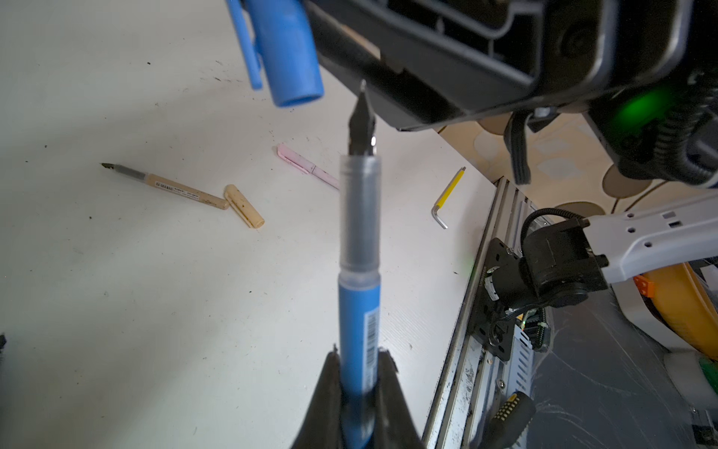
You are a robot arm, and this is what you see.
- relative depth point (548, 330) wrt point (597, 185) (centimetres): -11.6
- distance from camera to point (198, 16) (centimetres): 42.3
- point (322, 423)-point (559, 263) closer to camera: point (322, 423)
